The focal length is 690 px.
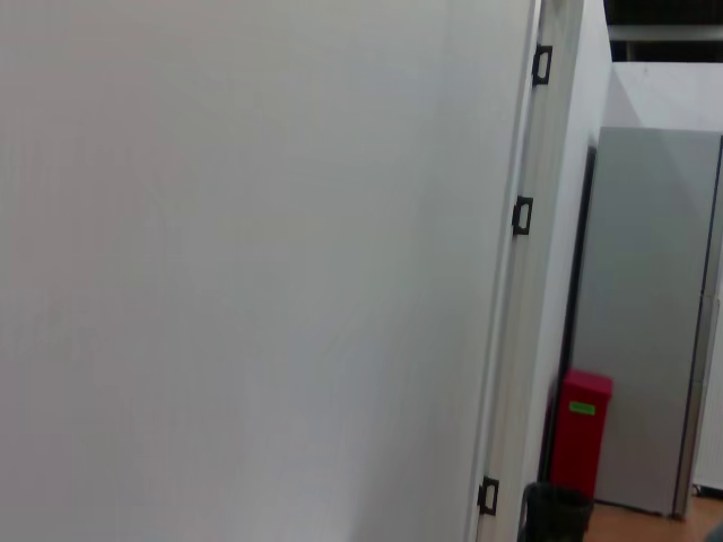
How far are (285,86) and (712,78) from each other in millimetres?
3365

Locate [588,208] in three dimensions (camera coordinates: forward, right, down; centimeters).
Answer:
(320.1, 108.0, -30.6)

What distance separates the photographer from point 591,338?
3.19 m

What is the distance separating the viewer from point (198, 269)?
462mm

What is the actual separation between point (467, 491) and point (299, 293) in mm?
1024

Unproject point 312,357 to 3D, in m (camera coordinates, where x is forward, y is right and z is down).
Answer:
(0.657, -0.040, 0.079)

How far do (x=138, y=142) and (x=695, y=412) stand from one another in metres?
3.24

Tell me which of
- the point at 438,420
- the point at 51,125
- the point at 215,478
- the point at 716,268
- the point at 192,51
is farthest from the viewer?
the point at 716,268

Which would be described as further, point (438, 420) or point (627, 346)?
point (627, 346)

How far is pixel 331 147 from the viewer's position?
63.6 centimetres

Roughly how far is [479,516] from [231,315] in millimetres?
2152

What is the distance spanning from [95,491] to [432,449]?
32.39 inches

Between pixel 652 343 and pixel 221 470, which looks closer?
pixel 221 470

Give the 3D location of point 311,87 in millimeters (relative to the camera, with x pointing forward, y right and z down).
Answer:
(583, -36, -158)

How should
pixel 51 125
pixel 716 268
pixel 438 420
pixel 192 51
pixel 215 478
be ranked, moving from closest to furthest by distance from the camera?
pixel 51 125 → pixel 192 51 → pixel 215 478 → pixel 438 420 → pixel 716 268

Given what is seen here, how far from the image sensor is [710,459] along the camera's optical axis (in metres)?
3.36

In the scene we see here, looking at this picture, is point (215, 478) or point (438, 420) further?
point (438, 420)

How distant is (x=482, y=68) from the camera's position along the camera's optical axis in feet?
3.75

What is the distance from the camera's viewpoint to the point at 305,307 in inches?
24.68

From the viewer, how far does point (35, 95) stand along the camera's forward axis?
0.33 metres

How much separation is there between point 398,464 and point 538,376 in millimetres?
1594

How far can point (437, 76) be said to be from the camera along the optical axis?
35.90 inches

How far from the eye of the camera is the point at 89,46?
0.35 meters
